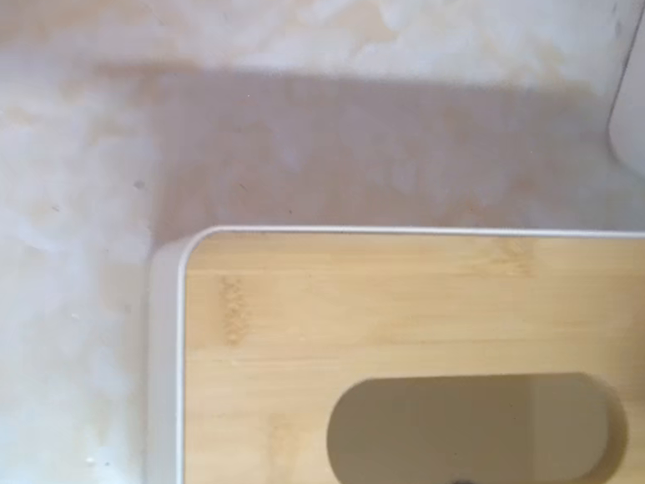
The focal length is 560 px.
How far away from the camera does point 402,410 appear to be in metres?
0.213

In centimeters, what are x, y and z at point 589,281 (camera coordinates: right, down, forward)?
(9.0, 1.2, 24.0)

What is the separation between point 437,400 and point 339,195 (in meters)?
0.120

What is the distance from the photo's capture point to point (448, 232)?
8.47 inches

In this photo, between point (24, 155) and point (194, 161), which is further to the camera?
point (194, 161)

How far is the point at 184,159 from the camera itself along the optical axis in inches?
10.75

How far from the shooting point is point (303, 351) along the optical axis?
192 millimetres

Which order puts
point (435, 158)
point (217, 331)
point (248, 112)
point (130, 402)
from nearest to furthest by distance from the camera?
point (217, 331)
point (130, 402)
point (248, 112)
point (435, 158)

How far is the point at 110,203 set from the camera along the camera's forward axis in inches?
10.09

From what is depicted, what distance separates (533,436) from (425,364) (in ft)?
0.169

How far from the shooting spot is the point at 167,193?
26.9cm

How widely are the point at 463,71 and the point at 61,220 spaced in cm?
23.3

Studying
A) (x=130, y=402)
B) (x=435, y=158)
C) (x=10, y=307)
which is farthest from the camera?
(x=435, y=158)

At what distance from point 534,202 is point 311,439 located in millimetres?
218

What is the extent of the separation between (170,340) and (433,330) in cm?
8.9

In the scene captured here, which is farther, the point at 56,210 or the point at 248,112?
the point at 248,112

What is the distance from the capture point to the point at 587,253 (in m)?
0.240

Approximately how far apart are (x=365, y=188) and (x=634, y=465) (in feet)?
0.487

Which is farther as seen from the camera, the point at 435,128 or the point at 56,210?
the point at 435,128

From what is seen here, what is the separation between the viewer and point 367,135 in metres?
0.317

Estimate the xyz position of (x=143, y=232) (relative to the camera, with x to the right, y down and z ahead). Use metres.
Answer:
(-0.086, -0.004, 0.263)

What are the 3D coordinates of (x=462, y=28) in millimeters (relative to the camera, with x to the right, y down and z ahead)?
(73, -113, 345)

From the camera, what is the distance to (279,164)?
29.5 centimetres
